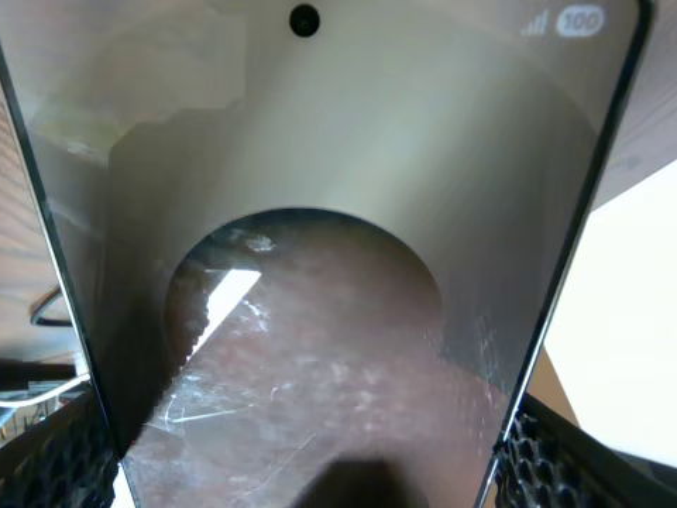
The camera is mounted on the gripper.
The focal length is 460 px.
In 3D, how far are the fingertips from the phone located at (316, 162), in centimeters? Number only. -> 6
